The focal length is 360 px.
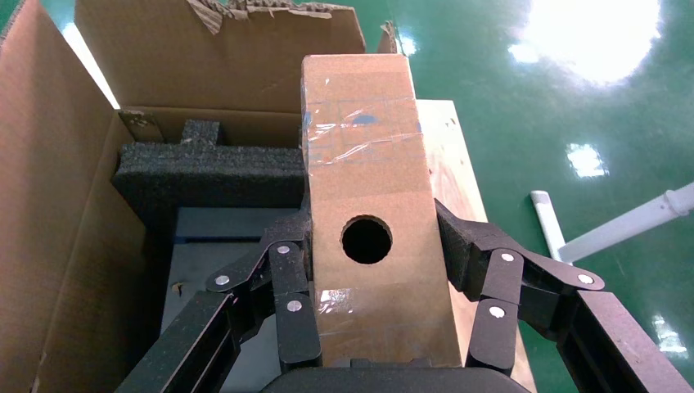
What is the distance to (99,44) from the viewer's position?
348mm

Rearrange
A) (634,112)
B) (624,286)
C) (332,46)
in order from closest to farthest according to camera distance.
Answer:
(332,46), (624,286), (634,112)

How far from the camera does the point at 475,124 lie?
182.9 centimetres

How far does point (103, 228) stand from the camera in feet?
1.23

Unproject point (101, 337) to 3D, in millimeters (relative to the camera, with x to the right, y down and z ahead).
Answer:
(-257, 142, 366)

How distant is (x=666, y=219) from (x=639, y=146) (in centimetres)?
129.5

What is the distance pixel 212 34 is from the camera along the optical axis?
352mm

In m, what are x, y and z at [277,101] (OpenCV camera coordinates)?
(-0.088, -0.122, 0.438)

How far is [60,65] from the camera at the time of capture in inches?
12.40

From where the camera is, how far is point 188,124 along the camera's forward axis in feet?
1.39

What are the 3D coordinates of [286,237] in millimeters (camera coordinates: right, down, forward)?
(-21, 13, 121)

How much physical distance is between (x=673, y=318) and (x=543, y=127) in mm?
1040

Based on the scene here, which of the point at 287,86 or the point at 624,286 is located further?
the point at 624,286

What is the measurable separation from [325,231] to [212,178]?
31.2 centimetres

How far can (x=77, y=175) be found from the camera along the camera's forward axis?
334 millimetres

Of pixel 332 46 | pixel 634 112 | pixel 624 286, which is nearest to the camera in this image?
pixel 332 46

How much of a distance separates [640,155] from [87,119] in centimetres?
247.4

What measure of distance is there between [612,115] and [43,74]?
2535mm

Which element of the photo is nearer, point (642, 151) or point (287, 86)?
point (287, 86)

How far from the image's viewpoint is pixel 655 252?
1.62 metres

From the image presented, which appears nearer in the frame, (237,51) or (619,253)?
(237,51)

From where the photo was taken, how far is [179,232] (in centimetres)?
44.1

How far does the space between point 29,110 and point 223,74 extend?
17.8 centimetres
